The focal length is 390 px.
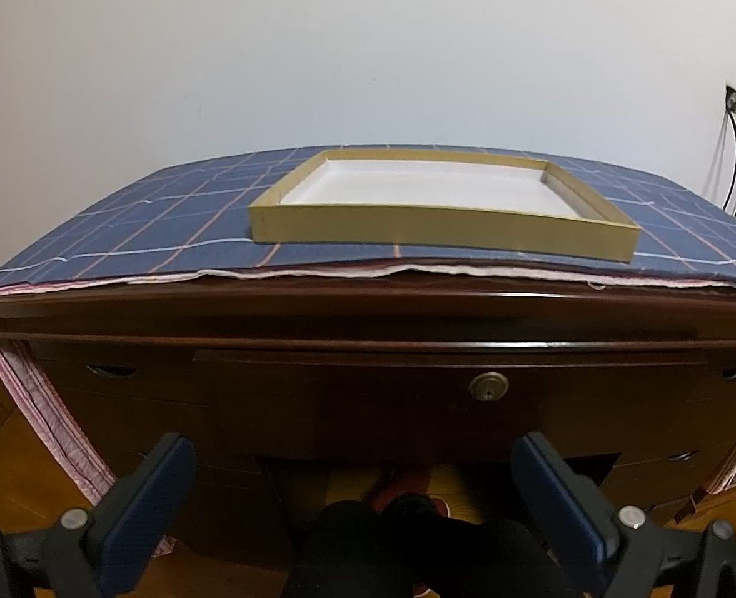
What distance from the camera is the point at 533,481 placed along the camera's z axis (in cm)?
9.1

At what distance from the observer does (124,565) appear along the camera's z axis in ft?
0.18

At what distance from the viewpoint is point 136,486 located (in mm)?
72

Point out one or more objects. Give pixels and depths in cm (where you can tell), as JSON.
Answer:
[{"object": "round lock", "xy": [488, 386], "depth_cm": 22.2}, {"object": "blue checked cloth", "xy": [144, 238]}, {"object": "empty shallow tan box", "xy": [444, 207]}]

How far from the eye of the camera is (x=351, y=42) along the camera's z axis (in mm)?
579

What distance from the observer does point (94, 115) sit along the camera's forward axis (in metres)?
0.69

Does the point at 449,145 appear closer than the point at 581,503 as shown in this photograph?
No

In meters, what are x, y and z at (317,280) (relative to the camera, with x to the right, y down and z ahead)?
(-0.028, -0.010, 0.215)

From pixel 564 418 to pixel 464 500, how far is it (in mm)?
605

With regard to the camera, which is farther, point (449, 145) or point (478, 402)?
point (449, 145)

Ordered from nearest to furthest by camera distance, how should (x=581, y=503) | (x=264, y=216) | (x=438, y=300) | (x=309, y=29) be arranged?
(x=581, y=503)
(x=438, y=300)
(x=264, y=216)
(x=309, y=29)

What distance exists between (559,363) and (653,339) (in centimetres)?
7.4

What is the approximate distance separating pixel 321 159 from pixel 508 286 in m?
0.30

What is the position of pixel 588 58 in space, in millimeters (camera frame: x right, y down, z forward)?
(410, -455, 530)

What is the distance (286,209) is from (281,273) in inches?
1.85

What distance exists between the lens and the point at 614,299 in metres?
0.19

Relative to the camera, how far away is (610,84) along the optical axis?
54.8 centimetres

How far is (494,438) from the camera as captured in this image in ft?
0.82
